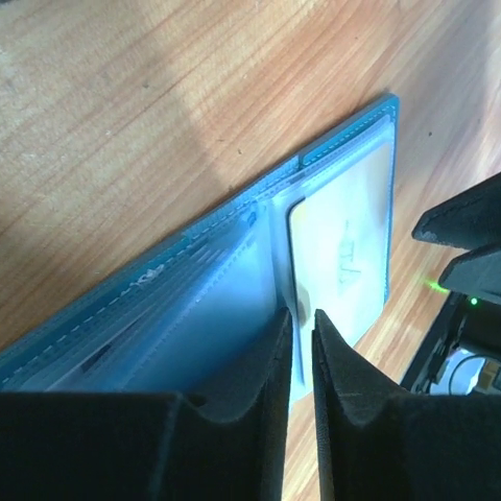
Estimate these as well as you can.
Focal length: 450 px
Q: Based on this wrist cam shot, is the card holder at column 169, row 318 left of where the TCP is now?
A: Yes
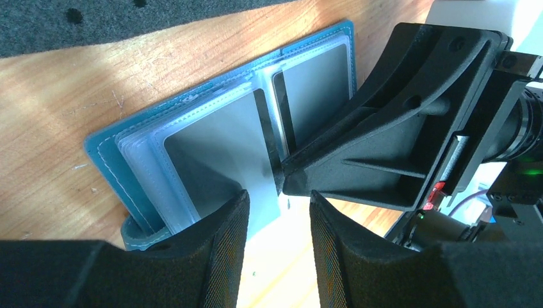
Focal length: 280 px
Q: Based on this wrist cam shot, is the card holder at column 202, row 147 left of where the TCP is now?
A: Yes
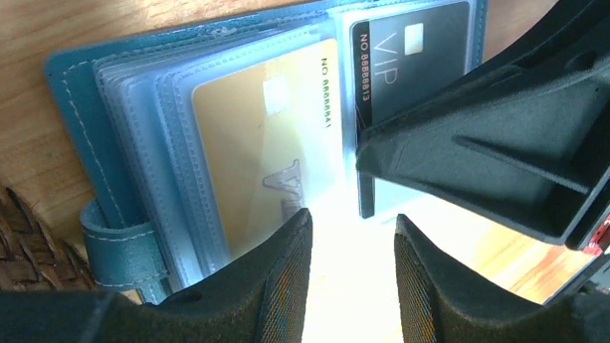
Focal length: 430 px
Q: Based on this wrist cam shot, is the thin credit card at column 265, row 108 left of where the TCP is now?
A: Yes
